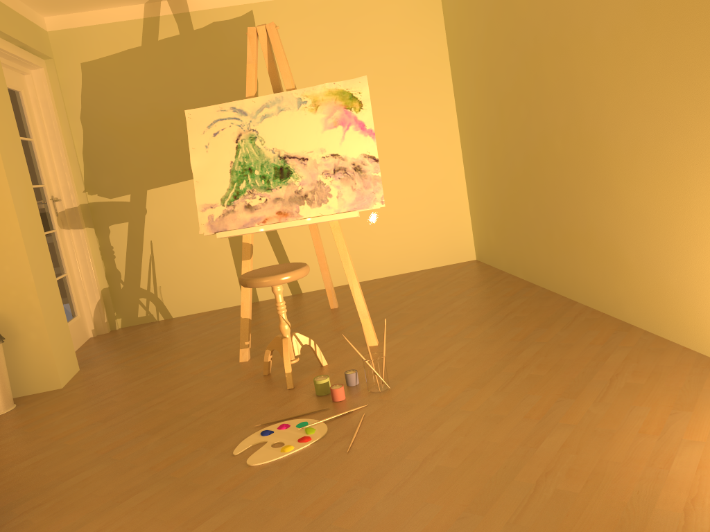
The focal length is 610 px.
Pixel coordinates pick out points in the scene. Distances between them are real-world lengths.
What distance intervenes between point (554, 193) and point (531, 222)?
424 millimetres

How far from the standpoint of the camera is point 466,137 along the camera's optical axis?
4909mm

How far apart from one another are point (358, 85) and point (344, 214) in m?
0.70

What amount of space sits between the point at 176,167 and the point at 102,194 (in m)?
0.60

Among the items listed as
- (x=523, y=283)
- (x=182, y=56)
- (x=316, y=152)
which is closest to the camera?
(x=316, y=152)

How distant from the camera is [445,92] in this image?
5.01 m

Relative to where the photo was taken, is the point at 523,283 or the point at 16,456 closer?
the point at 16,456

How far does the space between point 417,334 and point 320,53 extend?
2553mm

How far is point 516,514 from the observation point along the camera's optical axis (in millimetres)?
1679

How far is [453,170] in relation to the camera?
16.8 feet

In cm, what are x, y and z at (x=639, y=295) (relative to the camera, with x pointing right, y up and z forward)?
(134, -14, 290)

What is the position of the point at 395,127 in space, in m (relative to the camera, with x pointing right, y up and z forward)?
(0.33, 1.13, 5.00)

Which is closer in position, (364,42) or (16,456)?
(16,456)

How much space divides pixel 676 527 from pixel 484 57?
343 centimetres

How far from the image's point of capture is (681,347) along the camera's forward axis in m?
2.63

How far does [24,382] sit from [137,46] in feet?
8.50

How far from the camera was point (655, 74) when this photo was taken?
2487 mm

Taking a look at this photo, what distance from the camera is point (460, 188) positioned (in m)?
5.15

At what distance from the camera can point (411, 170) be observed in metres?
5.07

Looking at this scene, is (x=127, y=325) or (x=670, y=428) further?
(x=127, y=325)

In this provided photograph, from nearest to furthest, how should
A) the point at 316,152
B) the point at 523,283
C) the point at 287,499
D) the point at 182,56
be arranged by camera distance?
the point at 287,499
the point at 316,152
the point at 523,283
the point at 182,56

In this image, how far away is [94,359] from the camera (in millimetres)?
4082

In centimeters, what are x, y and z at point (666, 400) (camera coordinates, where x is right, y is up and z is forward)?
(111, -48, 219)
